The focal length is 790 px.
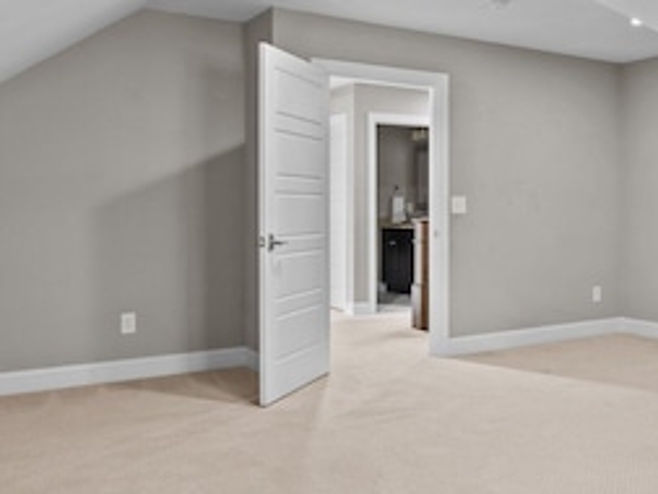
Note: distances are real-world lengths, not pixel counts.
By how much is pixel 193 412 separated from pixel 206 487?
1.18 metres

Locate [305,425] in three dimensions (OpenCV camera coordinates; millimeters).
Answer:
(-82, 870, 4060)

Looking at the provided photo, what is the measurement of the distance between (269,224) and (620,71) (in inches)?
142

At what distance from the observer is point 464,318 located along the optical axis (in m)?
5.73

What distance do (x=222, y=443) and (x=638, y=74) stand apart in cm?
444

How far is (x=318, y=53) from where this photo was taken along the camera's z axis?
17.1 ft

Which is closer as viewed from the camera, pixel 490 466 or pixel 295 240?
pixel 490 466

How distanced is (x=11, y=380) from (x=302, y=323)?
1.61m

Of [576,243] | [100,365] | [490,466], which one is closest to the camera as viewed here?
[490,466]

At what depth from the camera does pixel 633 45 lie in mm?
5584

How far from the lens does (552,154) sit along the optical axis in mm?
6047

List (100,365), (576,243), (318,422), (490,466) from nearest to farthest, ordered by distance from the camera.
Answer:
(490,466)
(318,422)
(100,365)
(576,243)

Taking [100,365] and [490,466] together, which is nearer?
[490,466]

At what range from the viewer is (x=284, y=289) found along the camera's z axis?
4.57 metres

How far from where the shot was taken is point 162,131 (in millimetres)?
5357

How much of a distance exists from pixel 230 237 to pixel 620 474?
324 centimetres

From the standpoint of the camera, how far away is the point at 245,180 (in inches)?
219

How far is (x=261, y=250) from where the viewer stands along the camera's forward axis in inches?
173

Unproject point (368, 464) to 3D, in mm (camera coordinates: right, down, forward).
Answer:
(184, 906, 3405)

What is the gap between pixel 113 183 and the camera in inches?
207

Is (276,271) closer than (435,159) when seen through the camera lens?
Yes

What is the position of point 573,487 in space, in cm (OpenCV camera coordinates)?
(94, 93, 297)

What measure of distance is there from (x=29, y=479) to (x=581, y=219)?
430cm
